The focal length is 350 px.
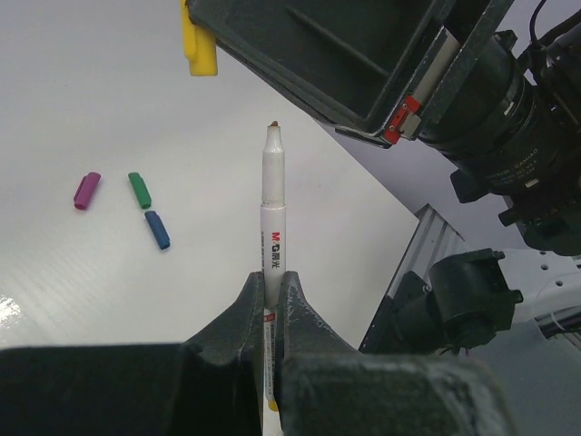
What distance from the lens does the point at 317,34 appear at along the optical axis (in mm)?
138

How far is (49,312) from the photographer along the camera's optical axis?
10.76 inches

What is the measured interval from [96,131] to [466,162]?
37.8 cm

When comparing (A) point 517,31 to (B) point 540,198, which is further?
(A) point 517,31

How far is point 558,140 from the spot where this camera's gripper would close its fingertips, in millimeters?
176

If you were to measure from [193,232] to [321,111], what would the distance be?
271mm

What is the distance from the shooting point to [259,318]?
0.10 meters

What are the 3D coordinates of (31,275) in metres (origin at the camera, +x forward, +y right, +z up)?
(0.281, -0.213, -0.044)

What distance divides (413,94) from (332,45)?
0.124 ft

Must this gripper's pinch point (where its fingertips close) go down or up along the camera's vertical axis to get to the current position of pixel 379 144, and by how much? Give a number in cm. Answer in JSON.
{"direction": "up", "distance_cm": 5.9}

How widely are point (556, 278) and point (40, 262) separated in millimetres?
466

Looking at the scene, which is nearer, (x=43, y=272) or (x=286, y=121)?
(x=43, y=272)

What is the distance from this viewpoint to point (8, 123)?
34.3 cm

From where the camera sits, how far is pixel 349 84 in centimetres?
14.8

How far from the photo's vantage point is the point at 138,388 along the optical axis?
32 millimetres

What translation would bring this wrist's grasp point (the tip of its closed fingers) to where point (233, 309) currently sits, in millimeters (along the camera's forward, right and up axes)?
(-44, -10, -1)

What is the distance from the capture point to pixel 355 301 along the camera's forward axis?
0.45 metres

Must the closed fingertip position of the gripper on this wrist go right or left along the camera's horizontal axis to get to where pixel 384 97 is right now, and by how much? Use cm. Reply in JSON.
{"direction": "right", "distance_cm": 4.5}

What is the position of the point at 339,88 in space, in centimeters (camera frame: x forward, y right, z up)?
(14.7, 1.8, 5.5)

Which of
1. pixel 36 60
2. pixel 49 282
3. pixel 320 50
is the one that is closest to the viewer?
pixel 320 50

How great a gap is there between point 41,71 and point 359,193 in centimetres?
45.5

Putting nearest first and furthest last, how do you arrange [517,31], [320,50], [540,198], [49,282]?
[320,50]
[540,198]
[49,282]
[517,31]

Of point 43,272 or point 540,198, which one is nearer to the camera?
point 540,198

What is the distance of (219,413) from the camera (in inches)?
2.15

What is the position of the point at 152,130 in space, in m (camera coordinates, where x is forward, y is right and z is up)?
(0.434, -0.175, 0.112)

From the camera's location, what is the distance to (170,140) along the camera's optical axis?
44.0 cm

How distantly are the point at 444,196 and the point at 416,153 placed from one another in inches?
3.80
